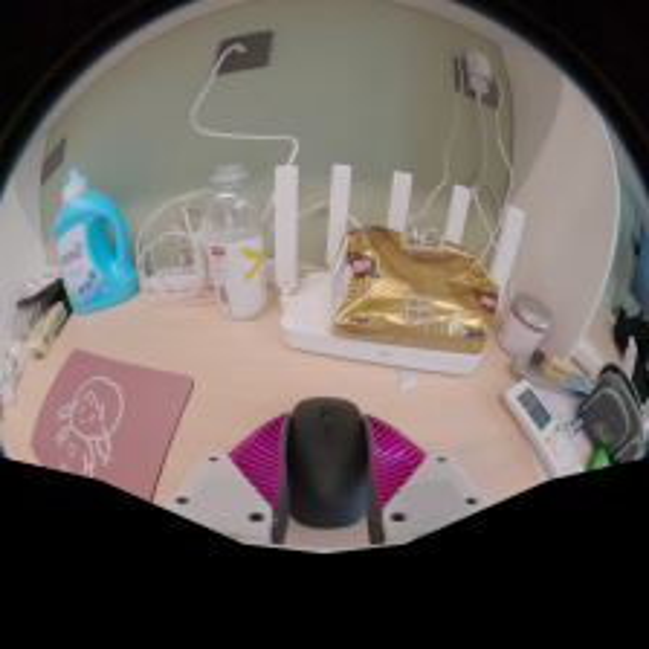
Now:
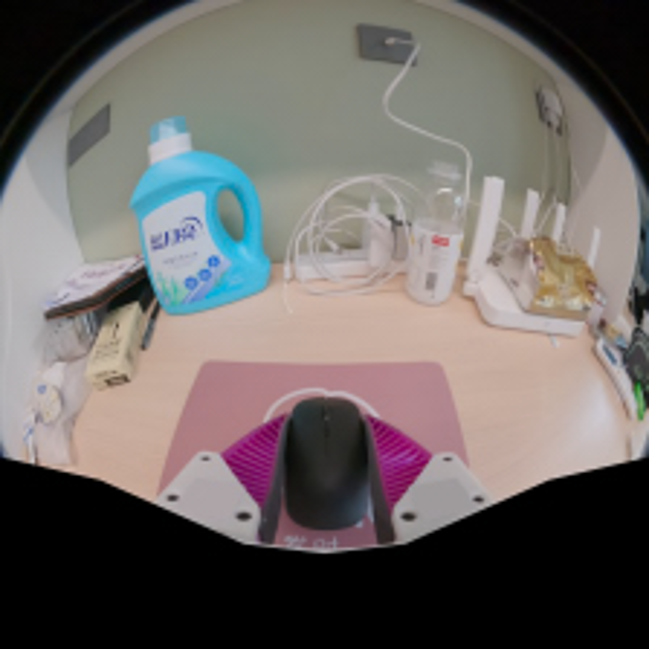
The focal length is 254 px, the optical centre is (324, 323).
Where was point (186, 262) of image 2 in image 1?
[78, 275]
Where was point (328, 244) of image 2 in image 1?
[184, 258]
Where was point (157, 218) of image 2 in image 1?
[64, 242]
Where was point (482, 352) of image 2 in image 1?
[253, 376]
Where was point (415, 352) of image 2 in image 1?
[183, 364]
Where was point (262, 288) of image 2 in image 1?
[127, 296]
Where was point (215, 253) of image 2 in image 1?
[92, 269]
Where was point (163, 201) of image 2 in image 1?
[66, 231]
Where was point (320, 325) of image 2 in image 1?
[137, 331]
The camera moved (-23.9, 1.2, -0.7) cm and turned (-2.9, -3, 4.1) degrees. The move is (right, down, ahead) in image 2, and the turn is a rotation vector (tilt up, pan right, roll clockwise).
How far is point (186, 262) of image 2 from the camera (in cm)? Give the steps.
Match in image 1: (78, 275)
Lens distortion: too large to triangulate
Depth ≈ 28.5 cm
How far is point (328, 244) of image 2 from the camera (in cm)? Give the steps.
Match in image 1: (184, 258)
Lens distortion: too large to triangulate
Depth ≈ 39.5 cm
